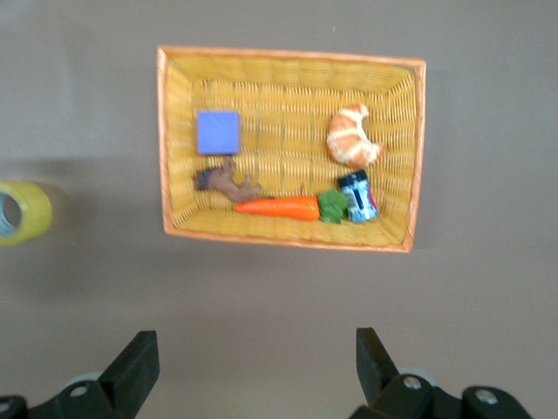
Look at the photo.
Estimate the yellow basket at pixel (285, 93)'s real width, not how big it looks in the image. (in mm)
Somewhere near 400 mm.
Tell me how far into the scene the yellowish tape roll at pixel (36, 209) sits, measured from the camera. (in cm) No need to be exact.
I'd estimate 58 cm.
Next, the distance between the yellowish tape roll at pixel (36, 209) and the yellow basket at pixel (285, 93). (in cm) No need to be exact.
Roughly 47 cm in a straight line.
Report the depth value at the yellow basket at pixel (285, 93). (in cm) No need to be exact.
56 cm or so.
